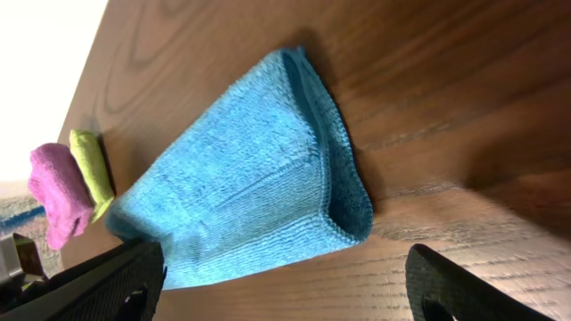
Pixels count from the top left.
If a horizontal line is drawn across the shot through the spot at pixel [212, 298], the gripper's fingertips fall above it.
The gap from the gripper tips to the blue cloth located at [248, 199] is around 100 millimetres.
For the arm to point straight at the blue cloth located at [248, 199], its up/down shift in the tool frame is 32 millimetres down.
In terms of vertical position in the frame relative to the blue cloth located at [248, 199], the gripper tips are further down.
